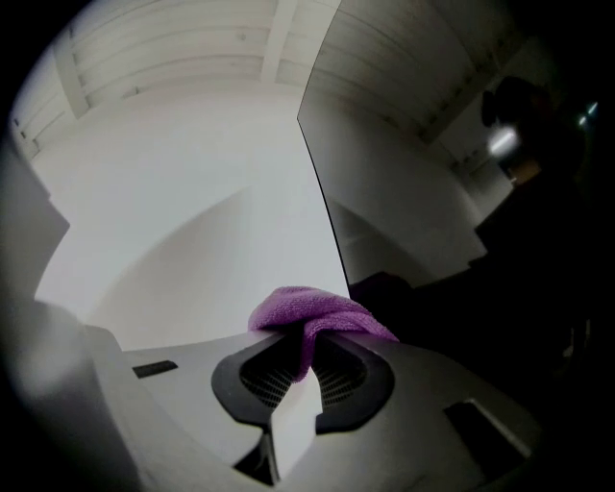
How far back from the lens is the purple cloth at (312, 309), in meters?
It's about 0.095 meters away.
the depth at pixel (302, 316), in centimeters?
Close to 9.5 centimeters.
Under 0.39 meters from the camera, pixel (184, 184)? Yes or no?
yes
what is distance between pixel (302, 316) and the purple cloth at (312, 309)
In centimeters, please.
Just about 0.9 centimeters.
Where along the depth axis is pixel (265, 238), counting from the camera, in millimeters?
212 millimeters, roughly.
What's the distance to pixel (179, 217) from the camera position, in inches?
It's about 7.1 inches away.
